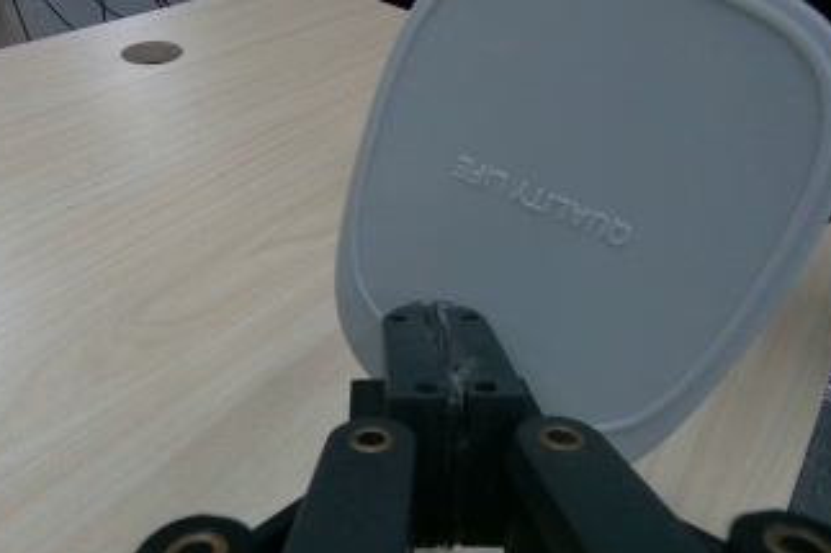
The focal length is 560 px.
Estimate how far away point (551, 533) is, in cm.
6.2
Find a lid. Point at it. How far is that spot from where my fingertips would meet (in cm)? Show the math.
Where the fingertips would meet: pixel (433, 346), depth ≈ 11.4 cm
Lid: pixel (608, 153), depth ≈ 10.1 cm
Ahead = object depth - fingertip depth = 10.1 - 11.4 = -1.3 cm
Right of the fingertips ≈ 3.1 cm
Down from the fingertips ≈ -3.6 cm
Straight-line distance = √(ahead² + right² + down²) = √((-1.3)² + 3.1² + (-3.6)²) = 4.9 cm
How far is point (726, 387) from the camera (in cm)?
25.6
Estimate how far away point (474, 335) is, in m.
0.105
